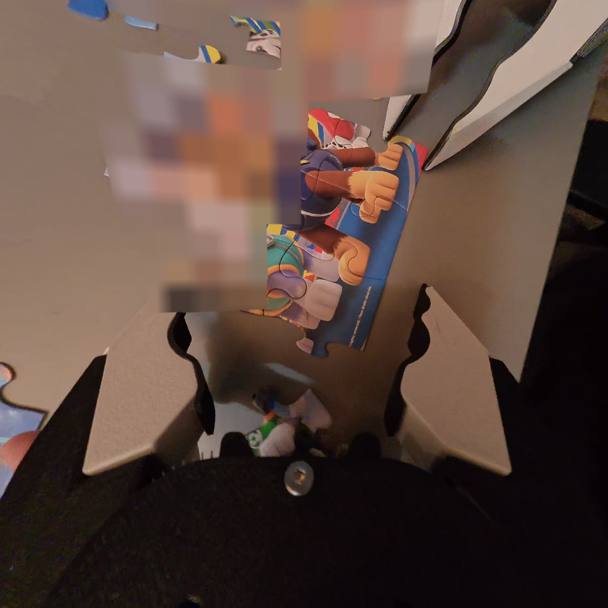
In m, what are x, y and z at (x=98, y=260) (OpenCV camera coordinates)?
(-0.115, -0.024, 0.143)

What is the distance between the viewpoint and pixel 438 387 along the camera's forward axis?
0.073m

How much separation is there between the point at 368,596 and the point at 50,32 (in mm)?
297

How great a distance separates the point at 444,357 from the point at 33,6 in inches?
12.15

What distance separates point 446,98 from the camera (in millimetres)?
166

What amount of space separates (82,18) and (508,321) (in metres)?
0.323

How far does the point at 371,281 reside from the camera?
0.148 meters

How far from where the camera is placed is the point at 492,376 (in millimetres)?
77

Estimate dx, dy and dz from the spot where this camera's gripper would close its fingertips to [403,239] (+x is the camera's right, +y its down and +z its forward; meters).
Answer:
(0.060, -0.024, 0.000)

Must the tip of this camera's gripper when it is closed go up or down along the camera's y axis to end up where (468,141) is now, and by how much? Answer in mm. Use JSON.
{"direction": "up", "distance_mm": 73}

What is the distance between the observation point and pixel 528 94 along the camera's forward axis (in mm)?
117

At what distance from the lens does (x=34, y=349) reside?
13.5cm

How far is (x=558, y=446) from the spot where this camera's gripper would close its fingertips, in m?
0.184

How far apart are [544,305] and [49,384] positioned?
33.7 cm

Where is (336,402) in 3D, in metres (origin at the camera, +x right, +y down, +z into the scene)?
(0.017, 0.053, 0.139)

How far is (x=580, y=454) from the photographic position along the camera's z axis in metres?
0.149

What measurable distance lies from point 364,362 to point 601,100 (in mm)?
1681

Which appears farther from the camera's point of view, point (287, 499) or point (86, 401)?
point (86, 401)

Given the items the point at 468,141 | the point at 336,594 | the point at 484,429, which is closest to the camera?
the point at 336,594

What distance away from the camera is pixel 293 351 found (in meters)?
0.141

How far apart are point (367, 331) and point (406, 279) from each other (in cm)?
3.9

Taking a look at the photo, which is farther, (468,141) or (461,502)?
(468,141)

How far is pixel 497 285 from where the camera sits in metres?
0.151

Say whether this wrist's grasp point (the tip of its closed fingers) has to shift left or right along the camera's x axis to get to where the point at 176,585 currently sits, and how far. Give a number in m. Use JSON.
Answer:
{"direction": "left", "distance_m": 0.019}

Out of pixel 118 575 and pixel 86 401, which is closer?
pixel 118 575

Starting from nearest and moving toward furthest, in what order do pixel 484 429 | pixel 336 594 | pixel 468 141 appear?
1. pixel 336 594
2. pixel 484 429
3. pixel 468 141

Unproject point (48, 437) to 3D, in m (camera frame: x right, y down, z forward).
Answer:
(-0.060, 0.032, 0.060)
